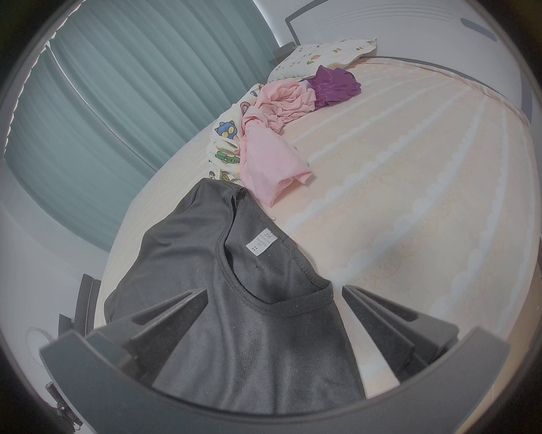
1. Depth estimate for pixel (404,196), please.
~11.8 cm.
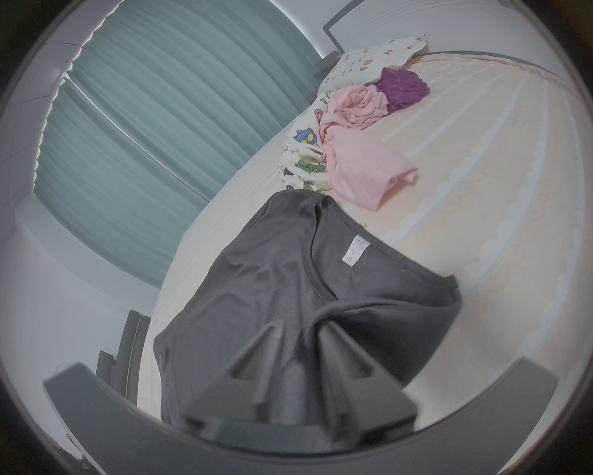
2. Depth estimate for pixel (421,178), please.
~15.3 cm.
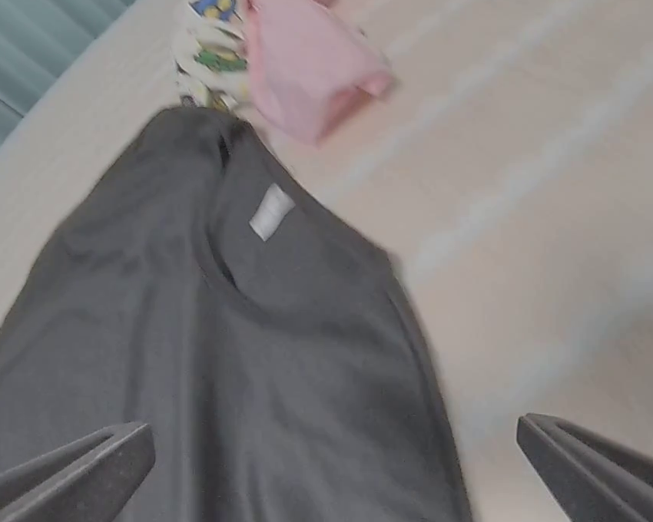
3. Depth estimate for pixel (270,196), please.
~25.3 cm.
